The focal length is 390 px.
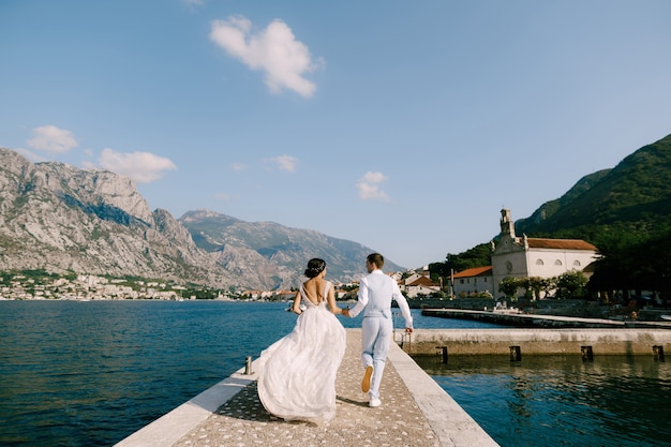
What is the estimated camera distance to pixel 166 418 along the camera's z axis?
739 cm

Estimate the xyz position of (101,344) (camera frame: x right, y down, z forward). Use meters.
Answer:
(-22.13, 11.44, 37.16)

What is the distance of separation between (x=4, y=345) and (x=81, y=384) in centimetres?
2245

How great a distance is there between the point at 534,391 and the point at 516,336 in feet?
31.4

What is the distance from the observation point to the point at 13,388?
19.4 meters

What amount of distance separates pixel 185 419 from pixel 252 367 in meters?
5.47

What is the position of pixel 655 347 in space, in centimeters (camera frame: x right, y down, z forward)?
(2024, 786, 2488)

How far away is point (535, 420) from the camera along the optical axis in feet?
40.7

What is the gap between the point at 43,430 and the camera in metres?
13.2

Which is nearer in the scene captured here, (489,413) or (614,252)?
(489,413)

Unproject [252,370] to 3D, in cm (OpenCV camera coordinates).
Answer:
(-260, 459, 1230)

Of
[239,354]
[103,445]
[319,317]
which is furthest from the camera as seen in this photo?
[239,354]

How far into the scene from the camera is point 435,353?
2442 cm

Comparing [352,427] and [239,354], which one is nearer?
[352,427]

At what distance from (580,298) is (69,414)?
7721cm

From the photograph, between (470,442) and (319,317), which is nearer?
(470,442)

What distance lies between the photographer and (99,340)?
133 feet

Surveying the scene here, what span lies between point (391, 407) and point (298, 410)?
2.31m

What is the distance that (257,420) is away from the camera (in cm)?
724

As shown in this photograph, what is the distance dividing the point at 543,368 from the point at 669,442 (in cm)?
1105

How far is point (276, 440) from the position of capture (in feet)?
20.3

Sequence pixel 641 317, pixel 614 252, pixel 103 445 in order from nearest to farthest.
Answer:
pixel 103 445, pixel 641 317, pixel 614 252

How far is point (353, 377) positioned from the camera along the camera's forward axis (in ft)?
38.5
